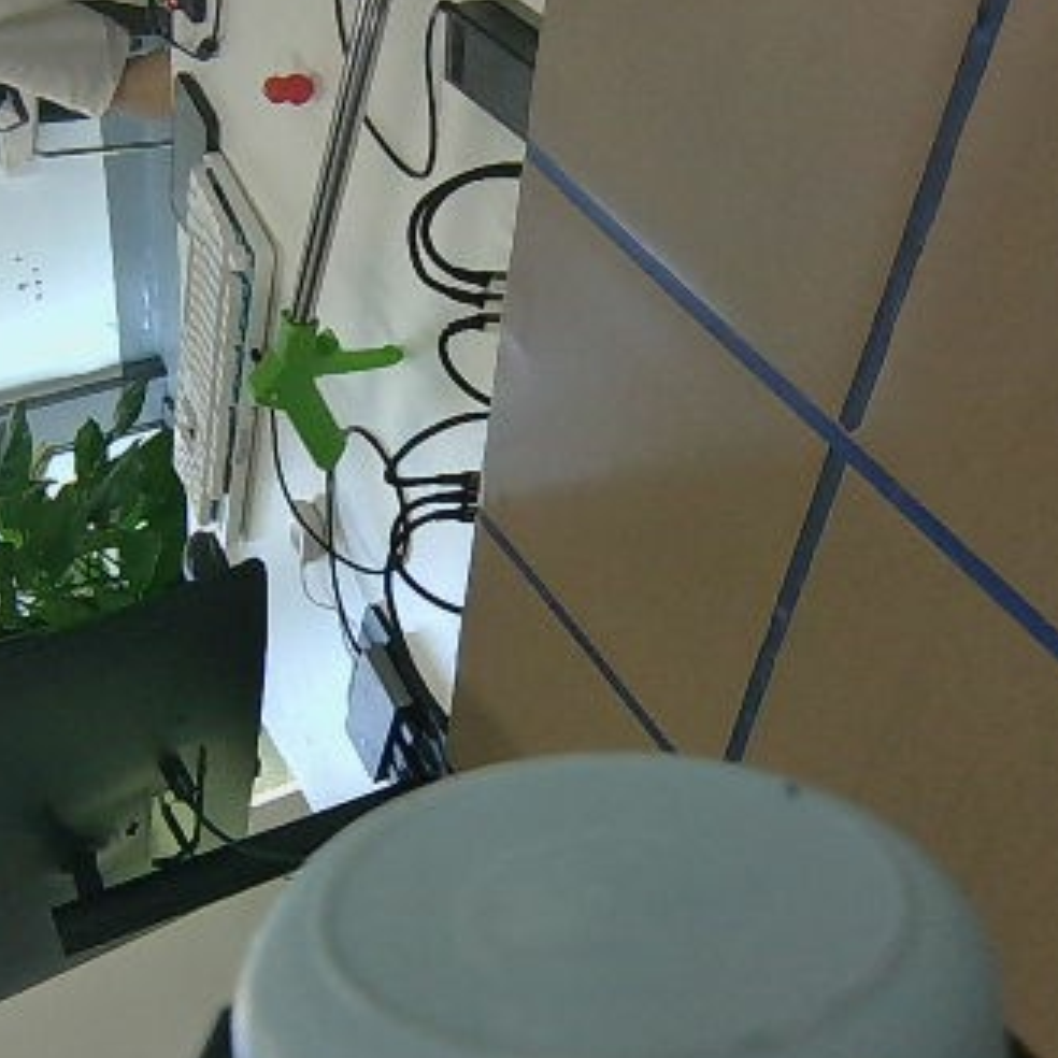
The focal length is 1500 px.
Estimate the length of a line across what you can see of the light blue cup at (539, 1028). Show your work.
Real span ~ 5.8 cm
Edge pixels: (233, 1028), (1001, 1028)
Span in pixels = 1001 - 233 = 768 px
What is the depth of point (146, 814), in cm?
119.5
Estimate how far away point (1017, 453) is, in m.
0.51
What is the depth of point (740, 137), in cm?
58.5
